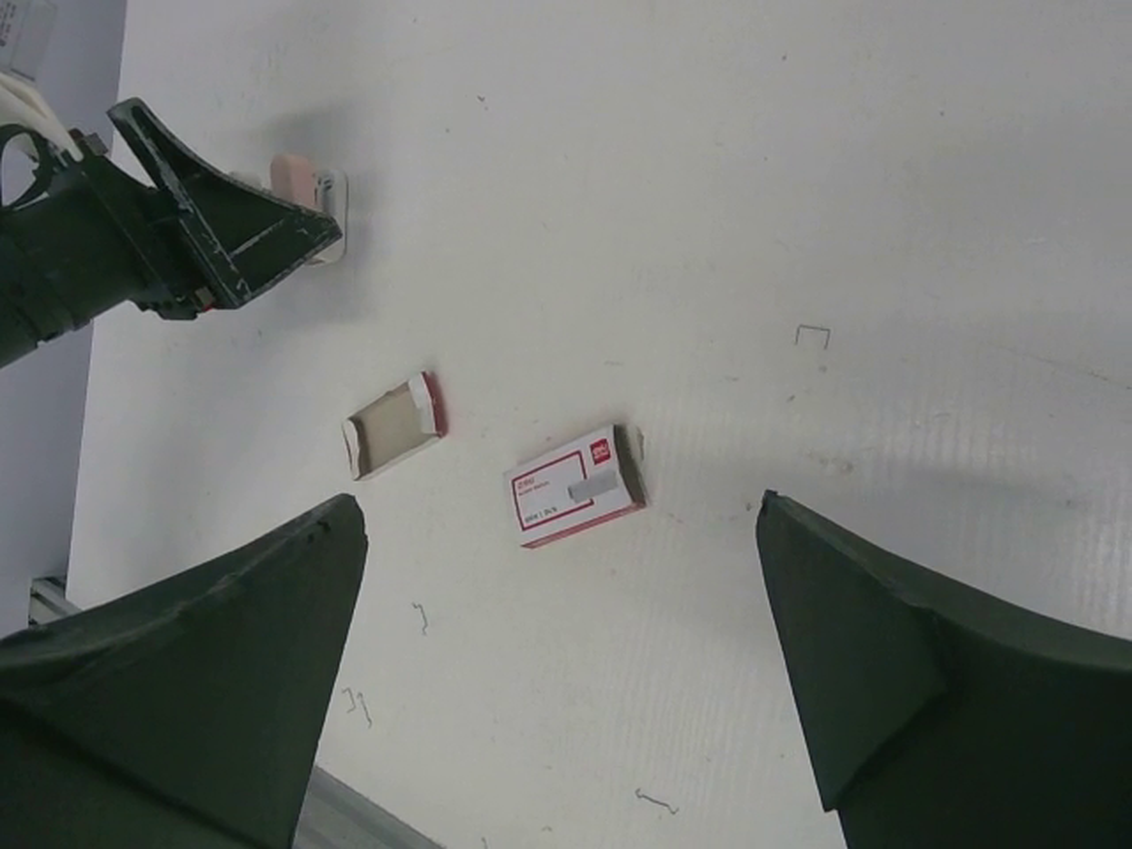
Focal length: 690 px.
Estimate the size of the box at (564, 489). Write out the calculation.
Actual size ≈ 6.7 cm
Edges: (510, 510), (636, 463)
Apparent size = √((636 - 510)² + (510 - 463)²) = 134 px
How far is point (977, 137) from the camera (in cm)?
24.2
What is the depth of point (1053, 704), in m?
0.06
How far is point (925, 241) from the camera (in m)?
0.25
